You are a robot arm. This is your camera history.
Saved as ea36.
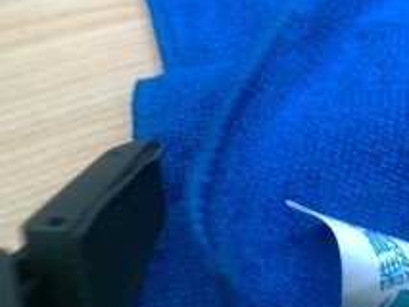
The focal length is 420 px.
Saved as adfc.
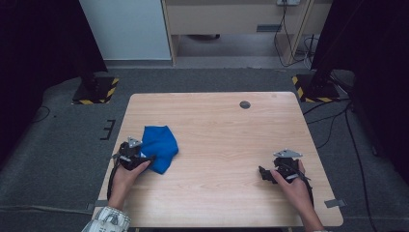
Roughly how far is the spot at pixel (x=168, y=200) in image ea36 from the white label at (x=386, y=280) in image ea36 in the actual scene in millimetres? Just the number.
51
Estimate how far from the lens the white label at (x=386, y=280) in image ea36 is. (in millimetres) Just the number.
79
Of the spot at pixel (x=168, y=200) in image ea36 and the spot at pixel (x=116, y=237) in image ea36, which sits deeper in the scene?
spot at pixel (x=168, y=200) in image ea36
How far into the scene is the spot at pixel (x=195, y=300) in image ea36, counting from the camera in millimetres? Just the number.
91
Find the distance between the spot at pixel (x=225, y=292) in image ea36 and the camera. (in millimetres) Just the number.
88
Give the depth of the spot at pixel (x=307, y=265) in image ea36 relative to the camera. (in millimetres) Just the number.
87
